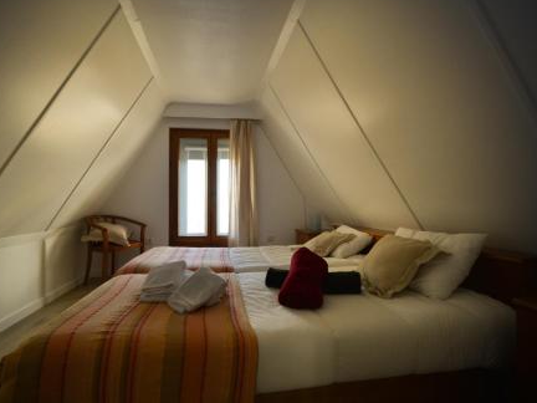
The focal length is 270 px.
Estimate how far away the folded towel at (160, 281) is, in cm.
154.0
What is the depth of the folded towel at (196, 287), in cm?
142.8
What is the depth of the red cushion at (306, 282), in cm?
147.9
